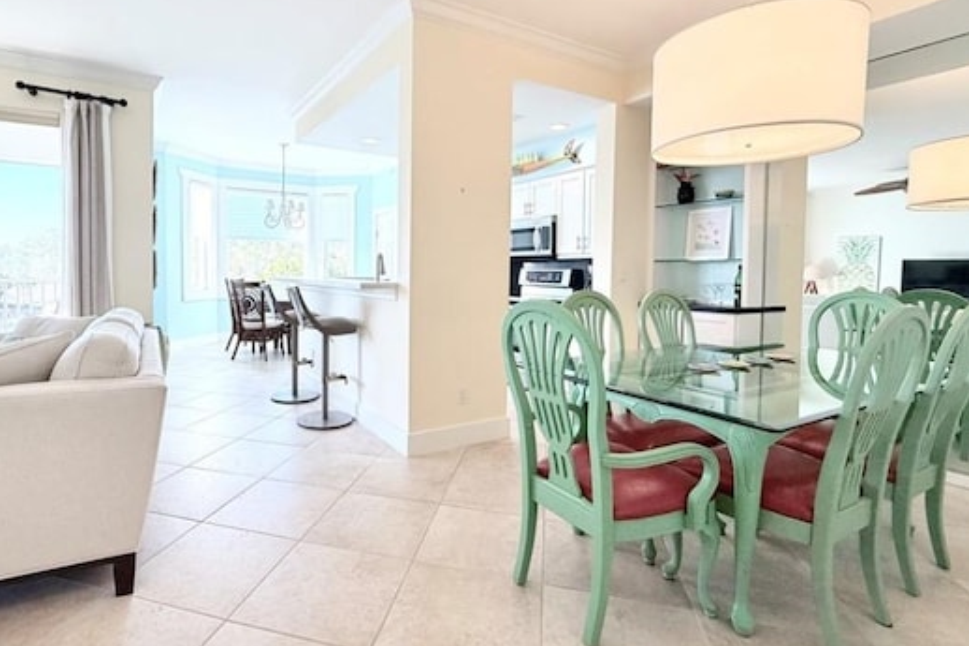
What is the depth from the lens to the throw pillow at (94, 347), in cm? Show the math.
Edges: (54, 364), (141, 364)
Real span across the line of sight ≈ 29.9 cm
Span in the image = 141 - 54 = 87 px
Focal length ≈ 510 px
Distance from the camera = focal length · real span / span in the image = 510 · 29.9 / 87 = 175.3 cm
